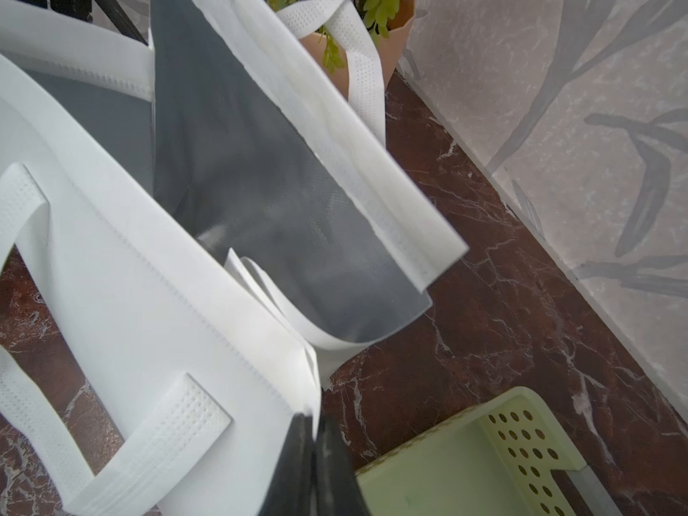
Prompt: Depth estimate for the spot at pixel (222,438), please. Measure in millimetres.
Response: 96 mm

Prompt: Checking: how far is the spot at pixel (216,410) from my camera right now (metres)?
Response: 0.093 m

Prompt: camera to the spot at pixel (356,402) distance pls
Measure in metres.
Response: 0.317 m

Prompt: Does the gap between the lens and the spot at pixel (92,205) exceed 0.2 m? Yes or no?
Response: No

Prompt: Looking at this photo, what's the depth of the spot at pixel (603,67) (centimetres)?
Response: 38.3 cm

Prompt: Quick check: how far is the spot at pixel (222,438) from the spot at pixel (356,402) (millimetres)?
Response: 244 mm

